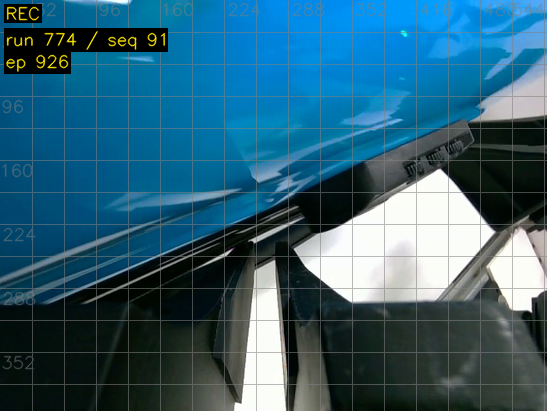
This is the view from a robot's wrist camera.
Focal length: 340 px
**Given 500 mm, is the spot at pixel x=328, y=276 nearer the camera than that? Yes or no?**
yes

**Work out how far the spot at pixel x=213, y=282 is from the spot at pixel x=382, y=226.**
318 mm

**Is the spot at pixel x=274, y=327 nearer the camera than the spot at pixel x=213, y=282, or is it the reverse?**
the spot at pixel x=213, y=282

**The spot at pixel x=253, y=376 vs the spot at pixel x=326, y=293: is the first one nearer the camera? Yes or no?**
no

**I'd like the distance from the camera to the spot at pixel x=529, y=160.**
234 mm

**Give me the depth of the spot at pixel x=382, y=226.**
381 mm

